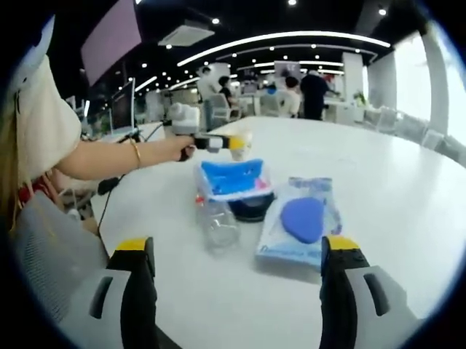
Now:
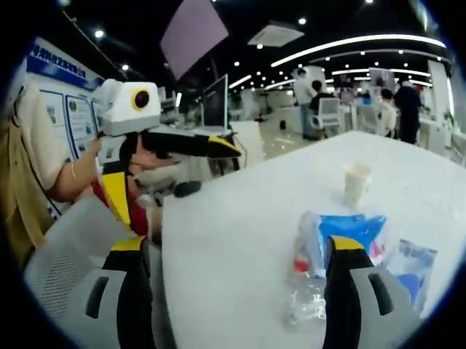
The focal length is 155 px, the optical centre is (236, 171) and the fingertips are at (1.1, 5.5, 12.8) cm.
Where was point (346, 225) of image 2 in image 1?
[227, 166]
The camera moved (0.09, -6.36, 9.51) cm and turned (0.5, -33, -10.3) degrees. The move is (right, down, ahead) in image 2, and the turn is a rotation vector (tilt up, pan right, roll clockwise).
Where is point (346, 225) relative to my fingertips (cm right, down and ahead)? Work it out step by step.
Match in image 1: (227, 166)
Lens distortion: too large to triangulate
Estimated depth ≈ 15.6 cm
Right of the camera ≈ 14.5 cm
Down from the camera ≈ 7.0 cm
From the fingertips = (right, down, depth) − fingertips = (14.5, 7.0, 15.6) − (1.1, 5.5, 12.8) = (13.4, 1.5, 2.8) cm
Is that point where the fingertips would close? no
